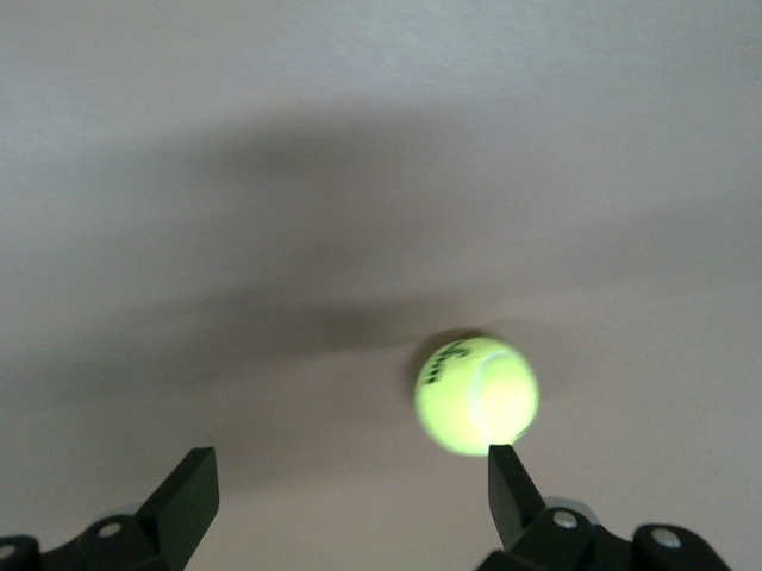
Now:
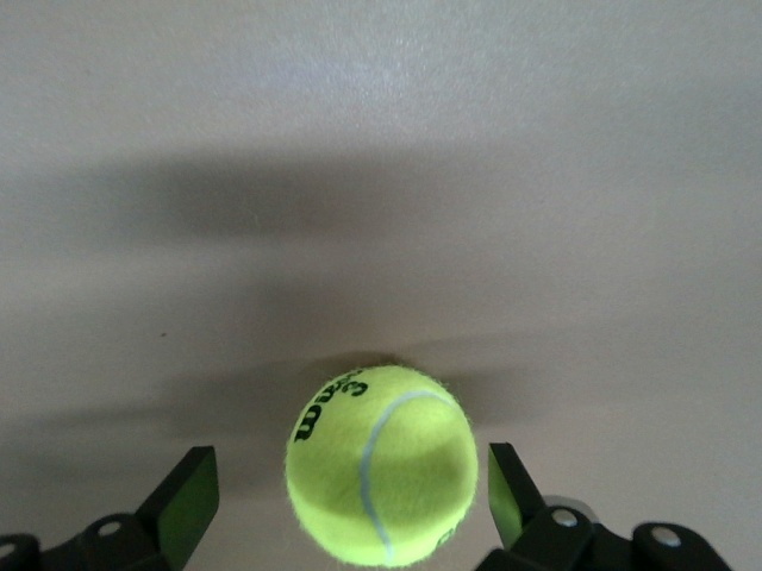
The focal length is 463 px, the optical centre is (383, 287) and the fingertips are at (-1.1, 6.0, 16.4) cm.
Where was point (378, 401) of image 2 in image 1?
[475, 360]
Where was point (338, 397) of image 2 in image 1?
[450, 358]
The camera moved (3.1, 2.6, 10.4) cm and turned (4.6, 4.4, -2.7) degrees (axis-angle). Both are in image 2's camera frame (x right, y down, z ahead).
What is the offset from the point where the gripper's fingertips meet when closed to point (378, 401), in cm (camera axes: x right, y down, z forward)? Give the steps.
Match in image 1: (475, 360)
Lens distortion: small
Corrected for the turn = (475, 360) rotated by (-4.6, -4.4, 2.7) degrees = (435, 401)
Disparity in x = 435 - 378 = 57 px
Pixels from centre = 435 - 383 = 52 px
Depth = (focal length × move right - pixels from centre × move ahead) / disparity = (463 × 3.1 - 52 × 10.4) / 57 = (1435.3 - 540.8) / 57 = 894.5 / 57 = 15.7 cm
Right of the camera = (x - centre x) × depth / focal length = (378 - 383) × 15.7 / 463 = -0.2 cm
Down from the camera = (y - centre y) × depth / focal length = (401 - 287) × 15.7 / 463 = 3.9 cm
Offset = (right, down, depth) - fingertips = (-0.2, 3.9, 15.7) - (-1.1, 6.0, 16.4) = (0.9, -2.1, -0.7) cm
Between the fingers? no
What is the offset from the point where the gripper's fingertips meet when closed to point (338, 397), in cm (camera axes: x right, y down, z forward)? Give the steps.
Match in image 1: (450, 358)
Lens distortion: small
Corrected for the turn = (450, 358) rotated by (-4.6, -4.4, 2.7) degrees = (410, 398)
Disparity in x = 410 - 338 = 72 px
Pixels from centre = 410 - 383 = 27 px
Depth = (focal length × move right - pixels from centre × move ahead) / disparity = (463 × 3.1 - 27 × 10.4) / 72 = (1435.3 - 280.8) / 72 = 1154.5 / 72 = 16.0 cm
Right of the camera = (x - centre x) × depth / focal length = (338 - 383) × 16.0 / 463 = -1.6 cm
Down from the camera = (y - centre y) × depth / focal length = (397 - 287) × 16.0 / 463 = 3.8 cm
Offset = (right, down, depth) - fingertips = (-1.6, 3.8, 16.0) - (-1.1, 6.0, 16.4) = (-0.5, -2.2, -0.4) cm
Between the fingers? no
